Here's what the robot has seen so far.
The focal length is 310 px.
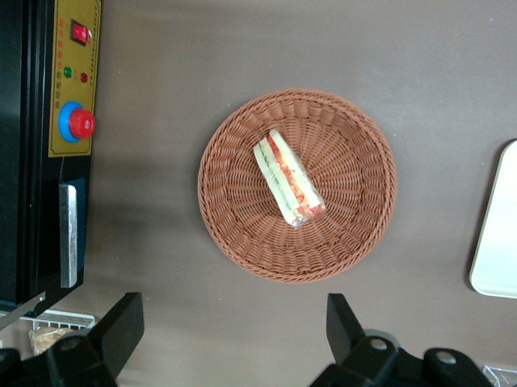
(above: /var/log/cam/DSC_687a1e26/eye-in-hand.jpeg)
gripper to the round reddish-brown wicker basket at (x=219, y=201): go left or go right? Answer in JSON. {"estimate": "left"}
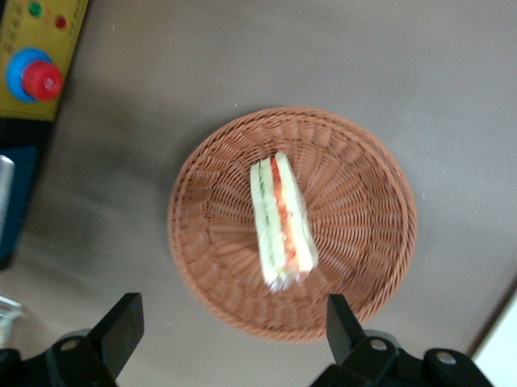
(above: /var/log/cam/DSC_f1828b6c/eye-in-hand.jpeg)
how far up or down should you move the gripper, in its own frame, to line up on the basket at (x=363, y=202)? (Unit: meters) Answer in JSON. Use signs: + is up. {"up_m": 0.007}
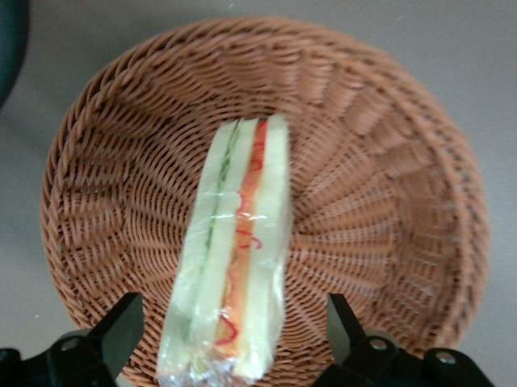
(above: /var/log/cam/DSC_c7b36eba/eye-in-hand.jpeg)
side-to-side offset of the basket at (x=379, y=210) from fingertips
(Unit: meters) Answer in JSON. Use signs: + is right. {"right_m": 0.097}
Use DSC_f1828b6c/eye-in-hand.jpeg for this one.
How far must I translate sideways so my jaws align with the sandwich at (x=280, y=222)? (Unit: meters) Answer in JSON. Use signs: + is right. {"right_m": 0.034}
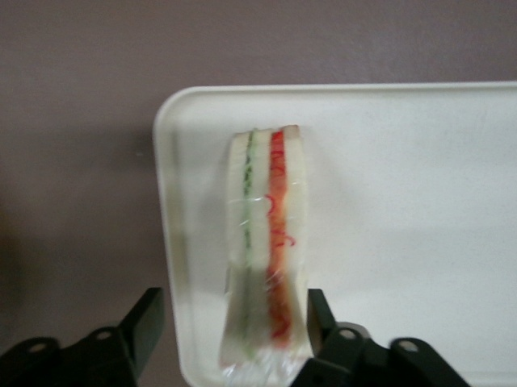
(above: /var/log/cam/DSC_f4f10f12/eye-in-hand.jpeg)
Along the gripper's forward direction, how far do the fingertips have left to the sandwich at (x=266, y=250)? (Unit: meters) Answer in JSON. {"estimate_m": 0.006}
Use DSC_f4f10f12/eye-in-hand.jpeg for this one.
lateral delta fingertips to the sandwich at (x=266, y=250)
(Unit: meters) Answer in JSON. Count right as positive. {"right_m": 0.015}
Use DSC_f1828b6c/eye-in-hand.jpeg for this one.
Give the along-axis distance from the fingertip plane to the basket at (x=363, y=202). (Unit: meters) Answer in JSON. {"estimate_m": 0.236}
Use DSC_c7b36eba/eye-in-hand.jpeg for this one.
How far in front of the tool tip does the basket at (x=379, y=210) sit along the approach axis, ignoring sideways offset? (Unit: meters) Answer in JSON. {"estimate_m": 0.066}
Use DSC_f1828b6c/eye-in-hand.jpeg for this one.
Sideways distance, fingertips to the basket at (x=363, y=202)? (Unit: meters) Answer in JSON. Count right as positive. {"right_m": 0.144}
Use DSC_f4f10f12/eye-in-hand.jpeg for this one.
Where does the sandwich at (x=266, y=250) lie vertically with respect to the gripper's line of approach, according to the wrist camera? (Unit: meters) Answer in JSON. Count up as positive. {"up_m": 0.024}
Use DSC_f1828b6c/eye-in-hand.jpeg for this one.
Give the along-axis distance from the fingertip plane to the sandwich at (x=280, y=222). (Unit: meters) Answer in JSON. {"estimate_m": 0.166}
